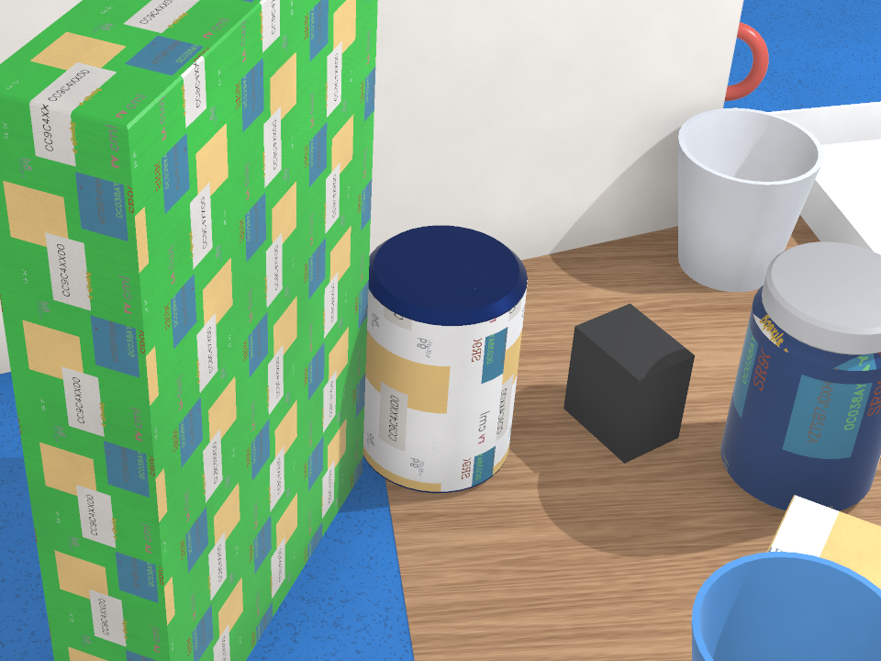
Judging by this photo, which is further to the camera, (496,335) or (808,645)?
(496,335)

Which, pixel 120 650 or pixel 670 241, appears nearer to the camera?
pixel 120 650

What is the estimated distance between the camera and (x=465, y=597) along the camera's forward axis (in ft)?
2.298

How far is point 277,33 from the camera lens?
0.521 metres

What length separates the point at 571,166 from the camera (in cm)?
87.8

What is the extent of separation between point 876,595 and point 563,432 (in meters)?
0.218

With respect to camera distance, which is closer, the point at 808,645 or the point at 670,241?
the point at 808,645

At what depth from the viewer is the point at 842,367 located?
2.266 feet

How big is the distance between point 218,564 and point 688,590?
0.227m

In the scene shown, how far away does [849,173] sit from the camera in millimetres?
994

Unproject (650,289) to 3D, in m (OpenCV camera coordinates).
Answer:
(0.119, -0.023, 0.890)

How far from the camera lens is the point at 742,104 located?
1.063 metres

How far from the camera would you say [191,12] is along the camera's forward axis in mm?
495

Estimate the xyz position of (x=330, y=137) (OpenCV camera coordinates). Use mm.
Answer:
(-42, -73, 595)

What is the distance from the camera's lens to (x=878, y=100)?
1077 millimetres

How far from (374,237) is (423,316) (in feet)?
0.573

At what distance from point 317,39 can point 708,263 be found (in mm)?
386
